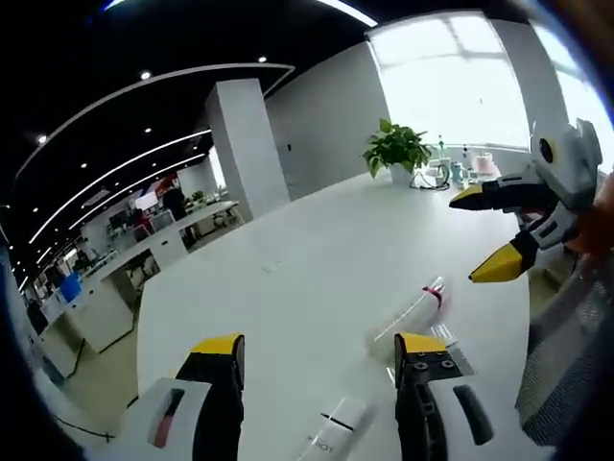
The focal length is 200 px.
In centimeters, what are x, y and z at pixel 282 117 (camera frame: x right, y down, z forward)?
(-60.0, -219.0, 303.0)

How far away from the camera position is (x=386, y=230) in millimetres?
576

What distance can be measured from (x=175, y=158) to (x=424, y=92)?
561.5 centimetres

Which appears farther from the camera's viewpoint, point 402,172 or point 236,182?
point 236,182

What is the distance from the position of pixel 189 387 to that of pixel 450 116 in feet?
8.447

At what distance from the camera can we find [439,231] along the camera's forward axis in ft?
1.579

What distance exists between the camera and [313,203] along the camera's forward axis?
108.1cm

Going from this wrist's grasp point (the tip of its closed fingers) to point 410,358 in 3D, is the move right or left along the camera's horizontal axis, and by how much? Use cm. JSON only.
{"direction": "right", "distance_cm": 4.7}

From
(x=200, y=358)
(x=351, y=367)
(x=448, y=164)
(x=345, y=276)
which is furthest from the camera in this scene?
(x=448, y=164)

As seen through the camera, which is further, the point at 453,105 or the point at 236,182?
the point at 236,182

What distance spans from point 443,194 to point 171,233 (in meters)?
2.340

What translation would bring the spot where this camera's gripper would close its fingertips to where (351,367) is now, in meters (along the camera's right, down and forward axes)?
(0.049, 0.116, 0.108)

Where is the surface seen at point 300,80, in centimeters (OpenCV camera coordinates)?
(-25.4, -257.2, 244.1)

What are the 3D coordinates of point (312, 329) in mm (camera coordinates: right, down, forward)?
(-7, 144, 314)

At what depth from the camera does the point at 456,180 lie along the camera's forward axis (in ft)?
2.889

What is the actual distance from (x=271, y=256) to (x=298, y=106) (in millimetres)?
3079

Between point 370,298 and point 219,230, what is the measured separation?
176.25 inches

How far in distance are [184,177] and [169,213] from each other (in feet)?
6.990

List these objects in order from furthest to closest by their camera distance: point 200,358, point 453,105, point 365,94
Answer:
1. point 365,94
2. point 453,105
3. point 200,358

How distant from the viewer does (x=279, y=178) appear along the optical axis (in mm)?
2831

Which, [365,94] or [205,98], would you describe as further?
[205,98]

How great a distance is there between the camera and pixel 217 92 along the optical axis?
6.338ft

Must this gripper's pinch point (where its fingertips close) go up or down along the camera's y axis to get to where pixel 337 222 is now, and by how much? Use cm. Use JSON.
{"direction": "up", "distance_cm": 12.4}

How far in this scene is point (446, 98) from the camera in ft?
4.757

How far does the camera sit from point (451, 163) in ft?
2.918

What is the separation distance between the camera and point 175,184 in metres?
4.055

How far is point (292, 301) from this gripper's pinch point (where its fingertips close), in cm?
28.4
